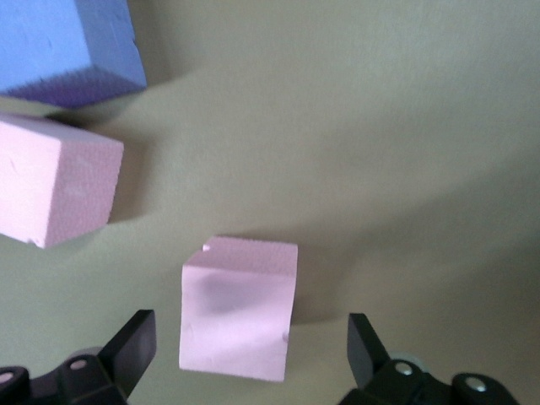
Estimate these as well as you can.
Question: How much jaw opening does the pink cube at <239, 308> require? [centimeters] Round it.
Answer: 6

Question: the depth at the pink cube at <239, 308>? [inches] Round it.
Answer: 7

